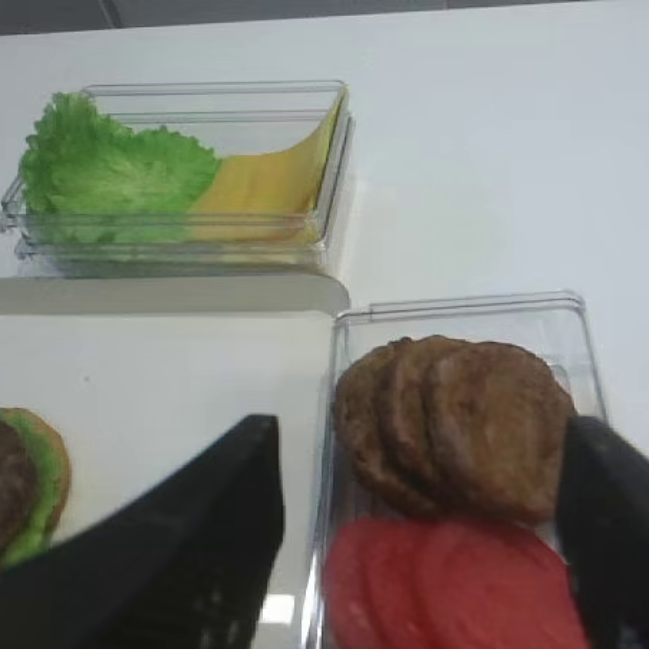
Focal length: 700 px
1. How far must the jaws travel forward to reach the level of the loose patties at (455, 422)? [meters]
approx. 0.168 m
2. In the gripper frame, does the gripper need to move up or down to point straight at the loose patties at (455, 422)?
down
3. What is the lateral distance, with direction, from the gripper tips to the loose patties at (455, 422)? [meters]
0.016 m right
